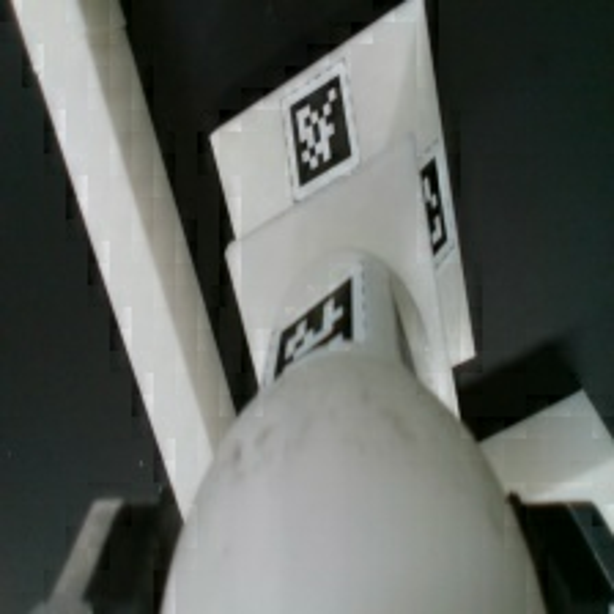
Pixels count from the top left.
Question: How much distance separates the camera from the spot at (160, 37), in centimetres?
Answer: Maybe 17.4 cm.

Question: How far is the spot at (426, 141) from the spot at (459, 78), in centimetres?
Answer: That's roughly 2.1 cm.

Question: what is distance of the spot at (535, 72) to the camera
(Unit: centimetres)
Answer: Roughly 16.7 cm.

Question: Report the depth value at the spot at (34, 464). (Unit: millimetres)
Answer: Somewhere near 222 mm.

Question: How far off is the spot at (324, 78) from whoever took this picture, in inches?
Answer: Somewhere near 6.5 in.

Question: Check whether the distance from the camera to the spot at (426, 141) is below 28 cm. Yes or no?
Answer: Yes.

